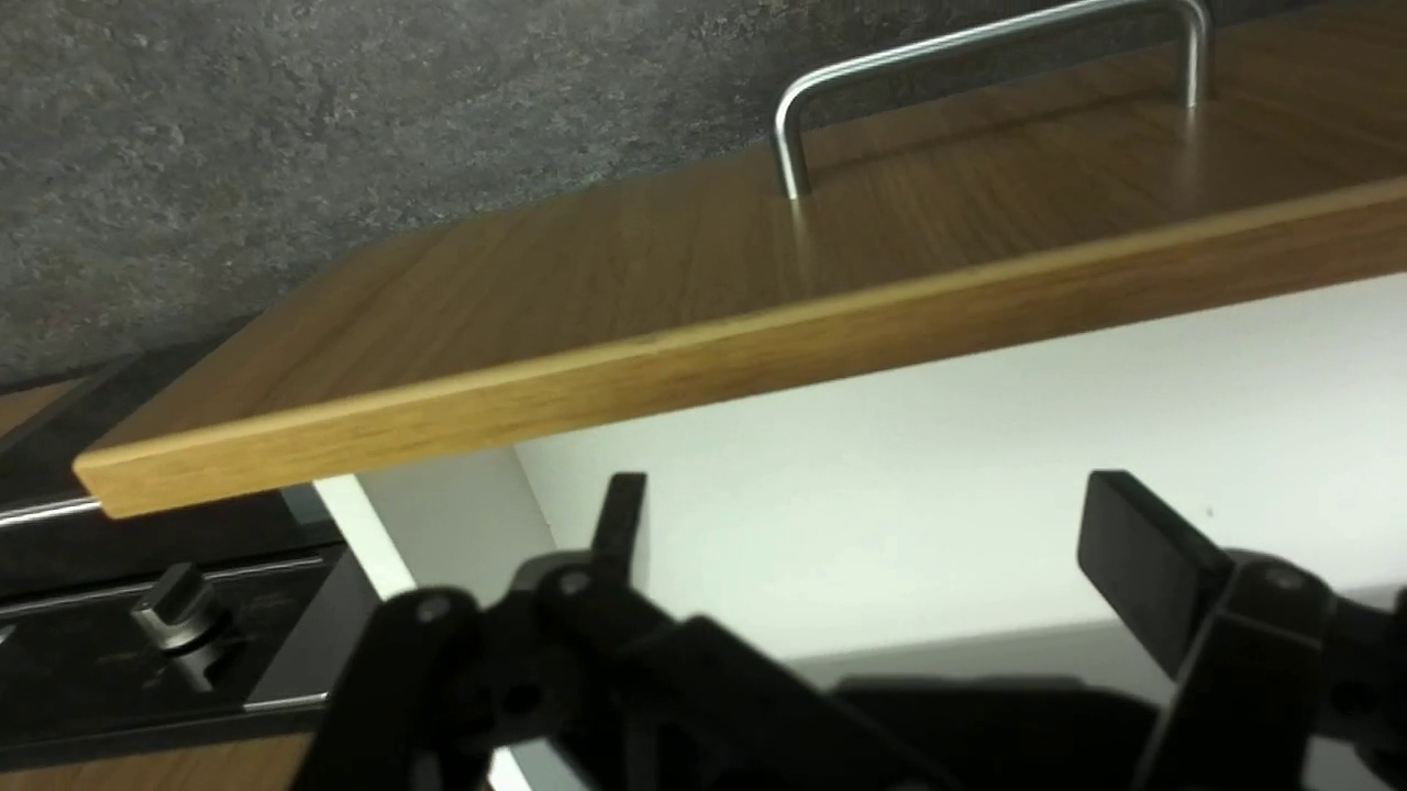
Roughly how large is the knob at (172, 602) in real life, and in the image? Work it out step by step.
Physical size ≈ 3.9 cm
Opposite edges: (156, 582), (201, 639)
Size in pixels = √((201 - 156)² + (639 - 582)²) = 73 px
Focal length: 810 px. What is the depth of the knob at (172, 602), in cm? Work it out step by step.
Depth = focal length · physical size / size in pixels = 810 · 3.9 / 73 = 43.3 cm
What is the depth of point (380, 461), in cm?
18.2
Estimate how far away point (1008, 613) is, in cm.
36.3
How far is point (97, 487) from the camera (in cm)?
19.2
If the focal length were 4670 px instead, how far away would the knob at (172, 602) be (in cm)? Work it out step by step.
Depth = focal length · physical size / size in pixels = 4670 · 3.9 / 73 = 249.5 cm
